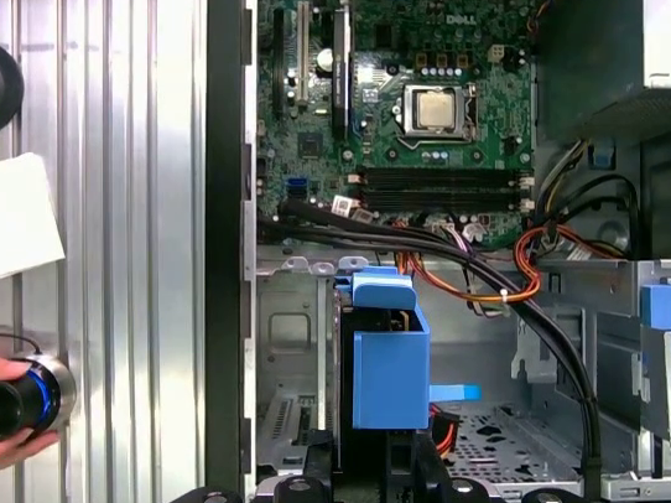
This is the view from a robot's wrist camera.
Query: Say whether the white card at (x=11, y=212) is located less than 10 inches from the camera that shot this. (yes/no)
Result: No.
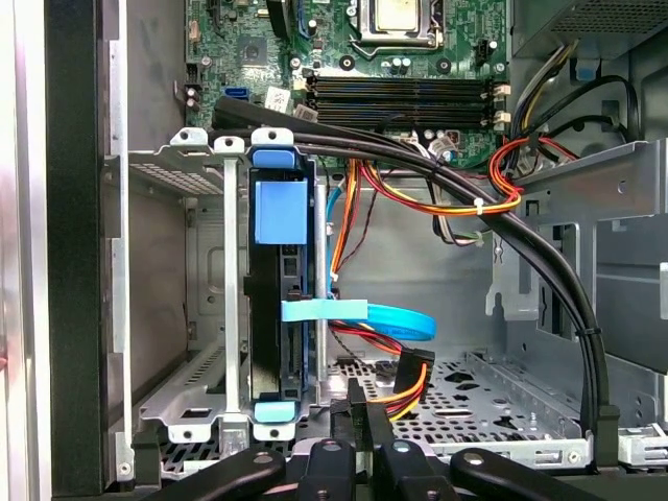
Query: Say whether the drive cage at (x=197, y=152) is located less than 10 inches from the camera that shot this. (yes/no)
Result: Yes.
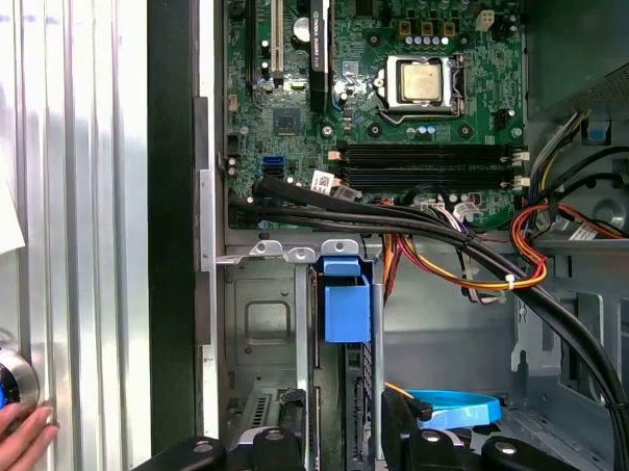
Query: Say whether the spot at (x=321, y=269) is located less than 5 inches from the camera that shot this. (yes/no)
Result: No.
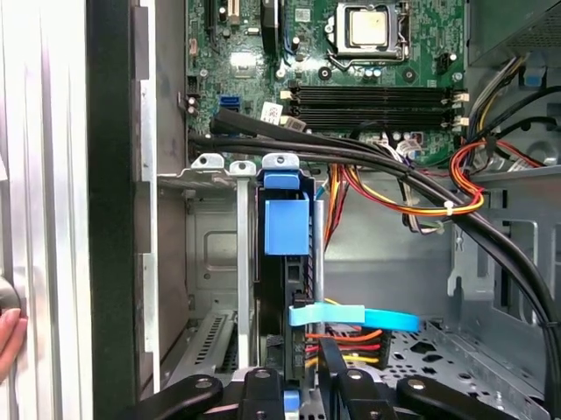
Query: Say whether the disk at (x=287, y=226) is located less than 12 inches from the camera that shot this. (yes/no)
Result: Yes.
